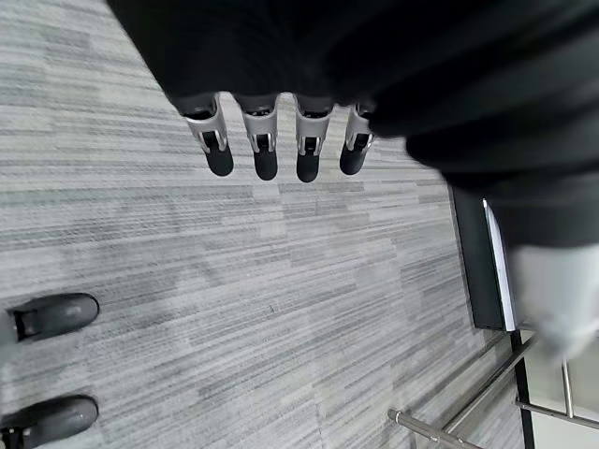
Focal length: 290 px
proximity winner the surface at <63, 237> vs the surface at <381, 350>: The surface at <63, 237>.
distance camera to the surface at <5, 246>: 0.466 m.
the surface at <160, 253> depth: 0.598 m.
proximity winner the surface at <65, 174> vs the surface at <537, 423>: The surface at <65, 174>.
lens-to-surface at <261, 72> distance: 0.073 m.
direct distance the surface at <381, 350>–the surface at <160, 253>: 0.745 m.
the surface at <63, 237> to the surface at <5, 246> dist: 0.076 m.
